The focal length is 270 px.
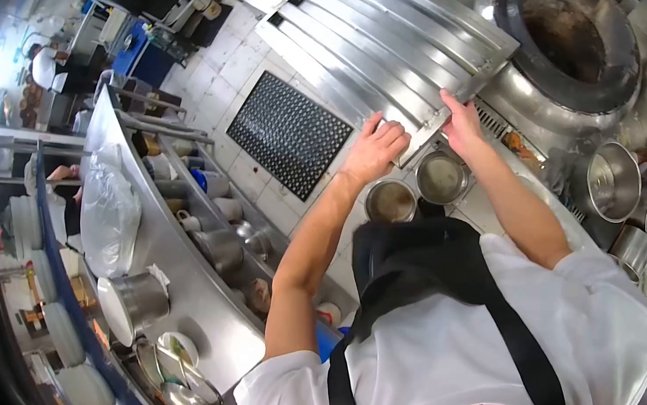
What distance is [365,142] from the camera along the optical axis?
1.632 ft

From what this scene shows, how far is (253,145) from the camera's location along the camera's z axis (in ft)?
5.62

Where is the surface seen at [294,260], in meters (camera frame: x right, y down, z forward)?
(-0.047, 0.090, 0.414)

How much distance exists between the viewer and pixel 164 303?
870 mm

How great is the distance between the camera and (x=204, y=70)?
1934 millimetres

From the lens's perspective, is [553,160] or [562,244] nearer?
[562,244]

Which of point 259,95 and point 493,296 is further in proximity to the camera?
point 259,95

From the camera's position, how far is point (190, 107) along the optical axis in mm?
2004

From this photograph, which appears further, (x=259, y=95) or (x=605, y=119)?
(x=259, y=95)

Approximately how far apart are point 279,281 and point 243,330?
1.539 feet

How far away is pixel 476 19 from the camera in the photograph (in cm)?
45.3

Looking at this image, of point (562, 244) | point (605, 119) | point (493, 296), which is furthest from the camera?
point (605, 119)

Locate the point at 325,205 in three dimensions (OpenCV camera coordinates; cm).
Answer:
(0.3, 0.5, 47.3)

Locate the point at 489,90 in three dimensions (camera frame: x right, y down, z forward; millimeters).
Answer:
(417, -283, 552)

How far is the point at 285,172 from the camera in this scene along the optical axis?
5.278 ft

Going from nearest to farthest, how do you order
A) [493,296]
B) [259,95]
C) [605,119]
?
[493,296] < [605,119] < [259,95]

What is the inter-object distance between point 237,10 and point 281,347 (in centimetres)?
242.3

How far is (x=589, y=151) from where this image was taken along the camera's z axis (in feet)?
1.47

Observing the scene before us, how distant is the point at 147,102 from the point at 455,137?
2.23 metres

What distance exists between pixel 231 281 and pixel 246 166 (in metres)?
0.88

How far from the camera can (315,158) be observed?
154.8 centimetres

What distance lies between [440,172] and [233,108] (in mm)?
1434

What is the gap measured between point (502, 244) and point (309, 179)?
127.1 centimetres
